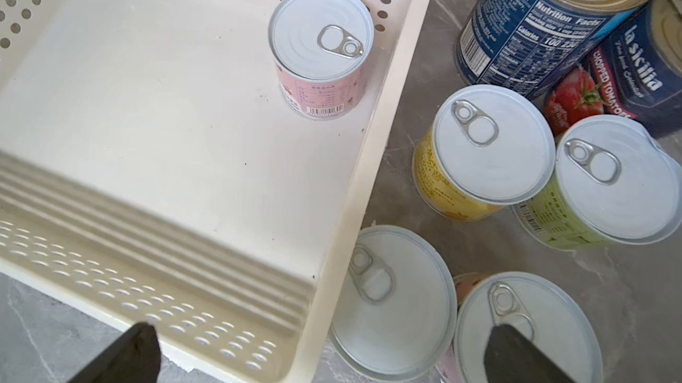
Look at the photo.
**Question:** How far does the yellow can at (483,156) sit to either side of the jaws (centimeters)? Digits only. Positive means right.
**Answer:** 10.5

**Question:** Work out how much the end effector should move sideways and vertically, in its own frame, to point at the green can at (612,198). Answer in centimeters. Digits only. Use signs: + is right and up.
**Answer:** (17.7, -3.4)

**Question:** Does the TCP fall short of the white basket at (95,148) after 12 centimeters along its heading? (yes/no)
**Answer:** Yes

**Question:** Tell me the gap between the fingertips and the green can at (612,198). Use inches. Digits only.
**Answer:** 8.4

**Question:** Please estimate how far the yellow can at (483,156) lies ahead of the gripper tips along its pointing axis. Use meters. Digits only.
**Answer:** 0.132

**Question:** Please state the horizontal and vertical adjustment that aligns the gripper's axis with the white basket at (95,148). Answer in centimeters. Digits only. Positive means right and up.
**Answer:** (-18.5, -4.7)

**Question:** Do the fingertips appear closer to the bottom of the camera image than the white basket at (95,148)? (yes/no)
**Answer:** Yes

